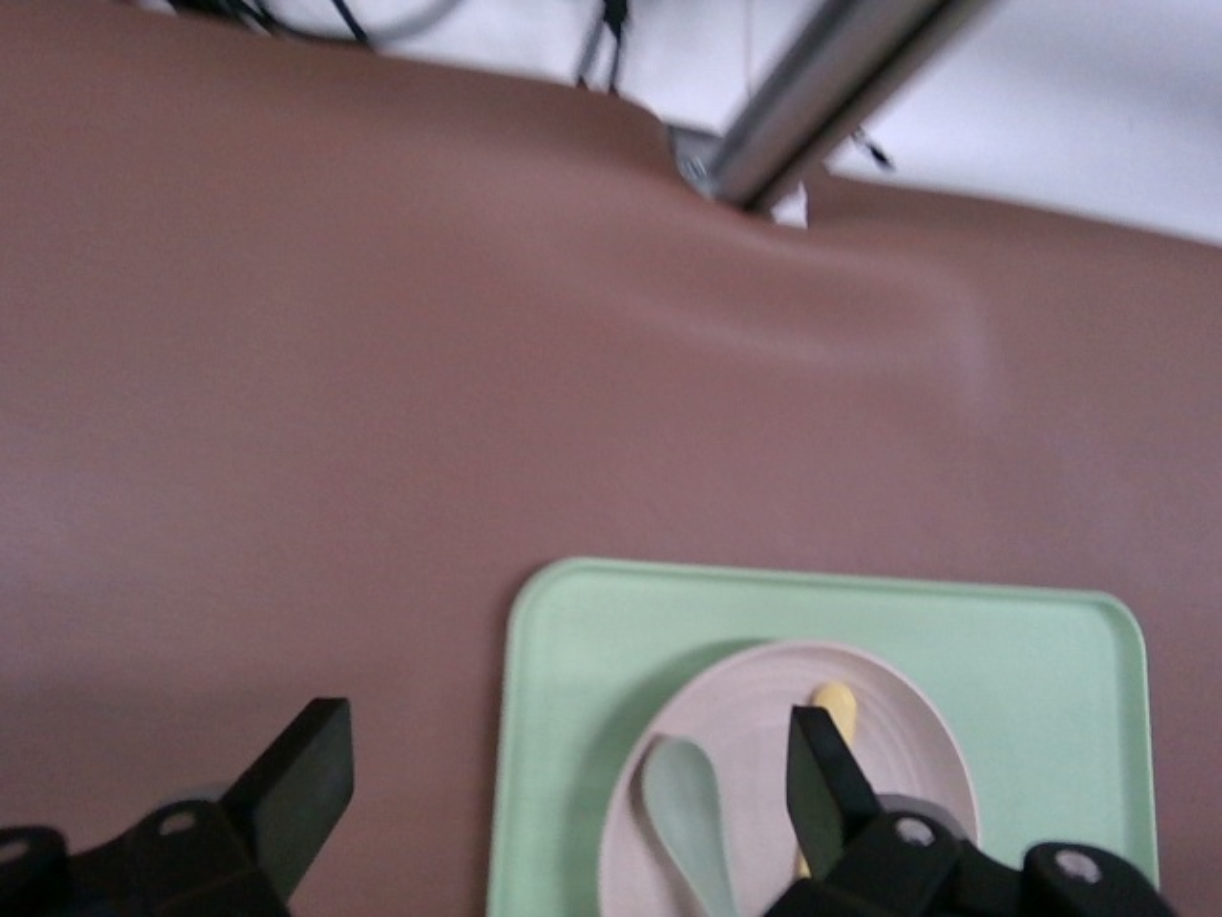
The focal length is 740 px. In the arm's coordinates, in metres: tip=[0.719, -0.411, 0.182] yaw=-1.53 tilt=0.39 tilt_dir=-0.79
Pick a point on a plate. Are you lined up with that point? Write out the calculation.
Plate: pixel (764, 696)
Where the gripper would land: (480, 671)
Offset right in the image: about 0.137 m
Offset up in the image: about -0.018 m
Image right, in the arm's axes = (cos(yaw), sin(yaw)) = (cos(-1.53), sin(-1.53)) = (0.041, -0.999)
Image up, in the arm's axes = (-sin(yaw), cos(yaw)) = (0.999, 0.041)
Move = offset right * image right + offset up * image up = 0.137 * (0.041, -0.999) + (-0.018) * (0.999, 0.041) = (-0.012, -0.138) m
Target = tip + move = (0.719, -0.411) + (-0.012, -0.138) = (0.707, -0.549) m
Length of the move = sqrt((-0.012)^2 + (-0.138)^2) = 0.139 m
Lined up (within 0.02 m)? 0.139 >= 0.02, so no
